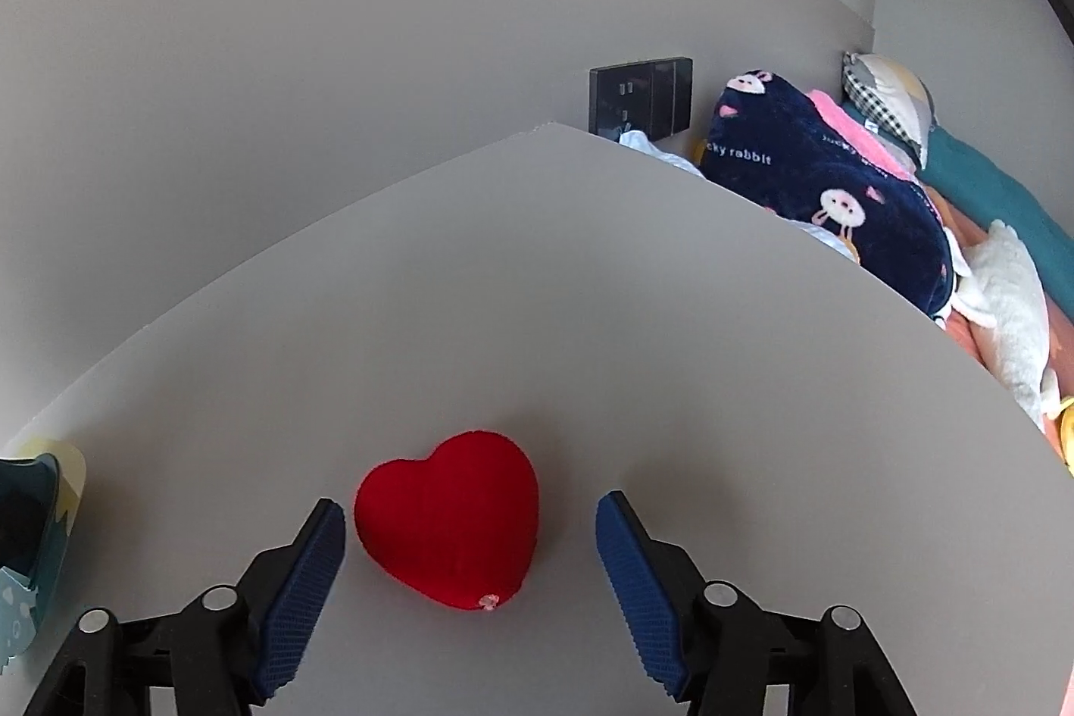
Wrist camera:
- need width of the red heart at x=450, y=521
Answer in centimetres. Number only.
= 4.4
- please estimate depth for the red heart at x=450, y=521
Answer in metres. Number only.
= 0.107
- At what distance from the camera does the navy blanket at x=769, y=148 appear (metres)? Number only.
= 0.325
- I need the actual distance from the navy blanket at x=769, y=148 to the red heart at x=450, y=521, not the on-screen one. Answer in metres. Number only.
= 0.440
